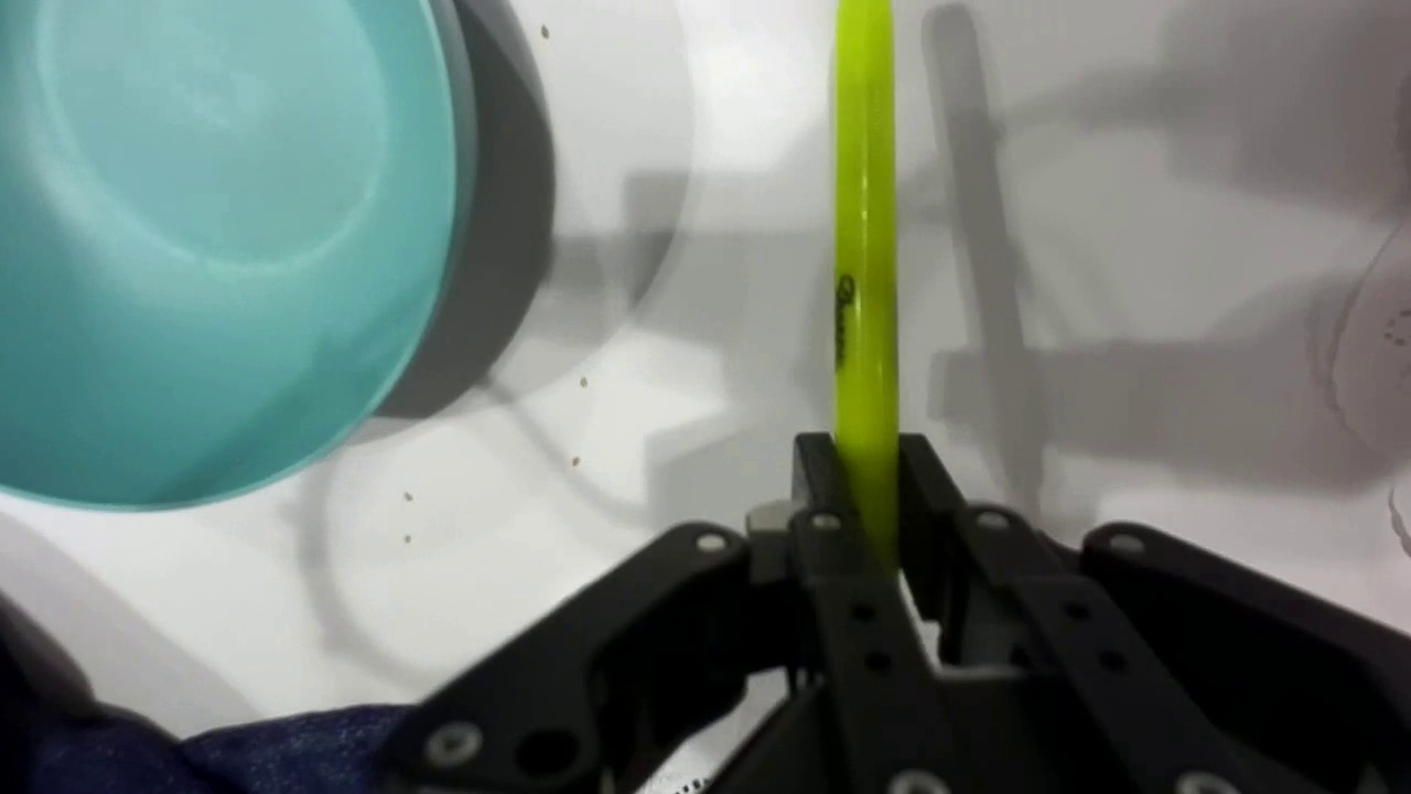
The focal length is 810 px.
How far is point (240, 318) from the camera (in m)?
0.221
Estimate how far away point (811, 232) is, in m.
0.222
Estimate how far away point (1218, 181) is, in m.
0.217
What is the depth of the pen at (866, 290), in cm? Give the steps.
Real span ≈ 1.2 cm
Edge pixels: (833, 290), (896, 290)
Apparent span = 896 - 833 = 63 px
Depth = focal length * real span / apparent span = 810 * 1.2 / 63 = 15.4 cm
